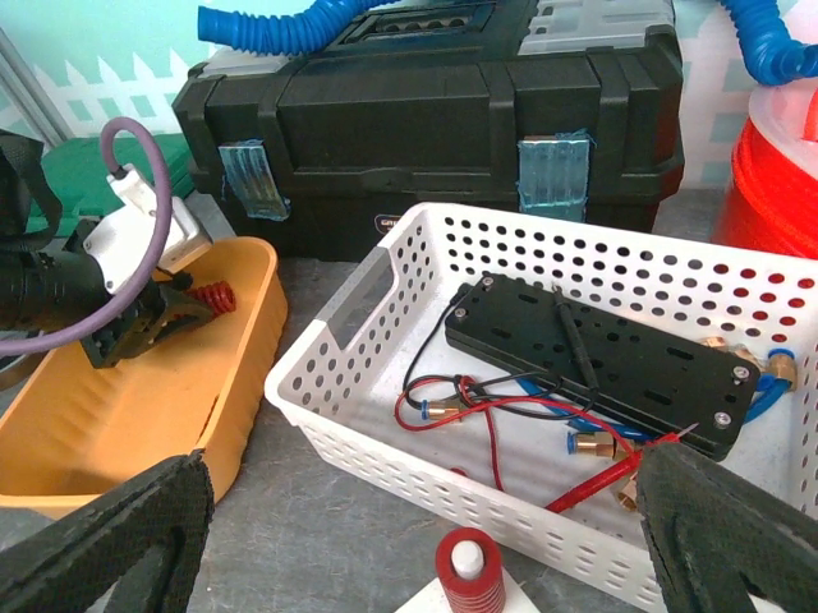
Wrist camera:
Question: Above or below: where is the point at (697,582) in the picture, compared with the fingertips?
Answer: below

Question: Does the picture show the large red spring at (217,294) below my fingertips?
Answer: no

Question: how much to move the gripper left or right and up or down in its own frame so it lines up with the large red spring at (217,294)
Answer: 6.9 inches to the left, 4.7 inches down

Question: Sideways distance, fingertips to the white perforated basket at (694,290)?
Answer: 7.4 inches to the right

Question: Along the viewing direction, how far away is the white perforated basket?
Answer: about 13.0 inches

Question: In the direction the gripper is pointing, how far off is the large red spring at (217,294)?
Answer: about 12.9 inches

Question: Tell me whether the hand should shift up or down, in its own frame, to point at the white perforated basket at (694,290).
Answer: down

